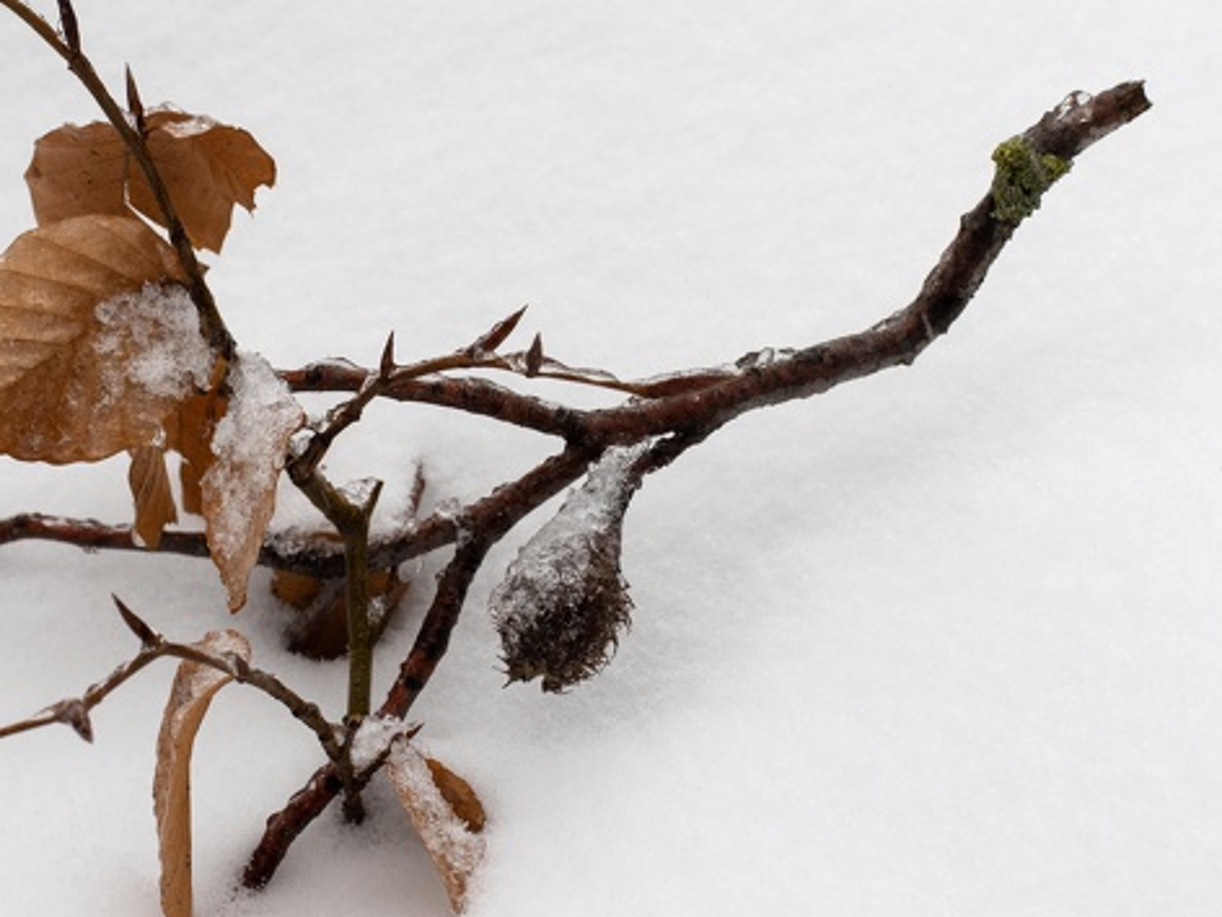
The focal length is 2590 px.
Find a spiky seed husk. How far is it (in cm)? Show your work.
Location: (570, 584)
Endpoints: (534, 679), (622, 449)
Apparent size = √((622 - 534)² + (679 - 449)²) = 246 px
Physical size ≈ 3.1 cm
Distance from the camera = focal length · physical size / apparent size = 2590 · 3.1 / 246 = 32.6 cm
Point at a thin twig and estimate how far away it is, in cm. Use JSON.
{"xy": [16, 9], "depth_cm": 30.4}
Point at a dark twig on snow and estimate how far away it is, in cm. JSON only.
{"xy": [428, 379], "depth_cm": 35.5}
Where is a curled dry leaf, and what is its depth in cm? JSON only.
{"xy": [177, 770], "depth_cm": 31.4}
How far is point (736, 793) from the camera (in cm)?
32.6
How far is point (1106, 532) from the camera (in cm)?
34.3
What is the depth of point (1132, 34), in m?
0.420
